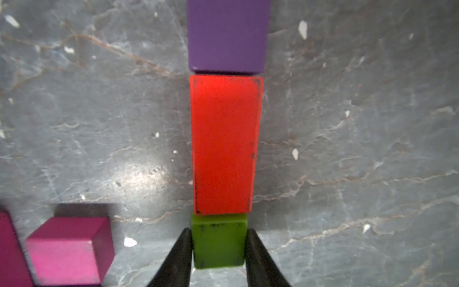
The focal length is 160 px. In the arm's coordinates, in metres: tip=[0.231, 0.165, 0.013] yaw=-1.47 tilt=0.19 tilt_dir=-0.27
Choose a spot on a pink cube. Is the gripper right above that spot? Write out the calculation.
Pink cube: at (69, 245)
Spot straight below the gripper: (222, 235)
Error right in the picture ≈ -0.077 m
Error up in the picture ≈ 0.008 m, ignoring height (the point only appears below the landing spot because of the viewpoint)
Picture right, in the arm's axes = (cos(yaw), sin(yaw)) = (cos(-1.47), sin(-1.47)) = (0.101, -0.995)
Picture up, in the arm's axes = (-sin(yaw), cos(yaw)) = (0.995, 0.101)
Move = error right * picture right + error up * picture up = -0.077 * (0.101, -0.995) + 0.008 * (0.995, 0.101) = (0.000, 0.077) m
Target = tip + move = (0.231, 0.165) + (0.000, 0.077) = (0.231, 0.242) m
Distance to move = sqrt(0.000^2 + 0.077^2) = 0.077 m
Lined up (within 0.02 m)? 0.077 >= 0.02, so no
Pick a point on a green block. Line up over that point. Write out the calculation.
Green block: at (219, 232)
Spot straight below the gripper: (222, 235)
Error right in the picture ≈ -0.003 m
Error up in the picture ≈ 0.012 m
Picture right, in the arm's axes = (cos(yaw), sin(yaw)) = (cos(-1.47), sin(-1.47)) = (0.101, -0.995)
Picture up, in the arm's axes = (-sin(yaw), cos(yaw)) = (0.995, 0.101)
Move = error right * picture right + error up * picture up = -0.003 * (0.101, -0.995) + 0.012 * (0.995, 0.101) = (0.012, 0.004) m
Target = tip + move = (0.231, 0.165) + (0.012, 0.004) = (0.243, 0.169) m
Distance to move = sqrt(0.012^2 + 0.004^2) = 0.013 m
Lined up before the move (within 0.02 m)? 0.013 < 0.02, so yes
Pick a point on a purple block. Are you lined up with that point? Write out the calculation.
Purple block: at (228, 25)
Spot straight below the gripper: (222, 235)
Error right in the picture ≈ 0.001 m
Error up in the picture ≈ 0.097 m
Picture right, in the arm's axes = (cos(yaw), sin(yaw)) = (cos(-1.47), sin(-1.47)) = (0.101, -0.995)
Picture up, in the arm's axes = (-sin(yaw), cos(yaw)) = (0.995, 0.101)
Move = error right * picture right + error up * picture up = 0.001 * (0.101, -0.995) + 0.097 * (0.995, 0.101) = (0.097, 0.009) m
Target = tip + move = (0.231, 0.165) + (0.097, 0.009) = (0.328, 0.174) m
Distance to move = sqrt(0.097^2 + 0.009^2) = 0.097 m
Lined up (within 0.02 m)? 0.097 >= 0.02, so no
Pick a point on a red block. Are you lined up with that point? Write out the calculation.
Red block: at (227, 98)
Spot straight below the gripper: (222, 235)
Error right in the picture ≈ 0.000 m
Error up in the picture ≈ 0.073 m
Picture right, in the arm's axes = (cos(yaw), sin(yaw)) = (cos(-1.47), sin(-1.47)) = (0.101, -0.995)
Picture up, in the arm's axes = (-sin(yaw), cos(yaw)) = (0.995, 0.101)
Move = error right * picture right + error up * picture up = 0.000 * (0.101, -0.995) + 0.073 * (0.995, 0.101) = (0.073, 0.007) m
Target = tip + move = (0.231, 0.165) + (0.073, 0.007) = (0.304, 0.172) m
Distance to move = sqrt(0.073^2 + 0.007^2) = 0.073 m
Lined up (within 0.02 m)? 0.073 >= 0.02, so no
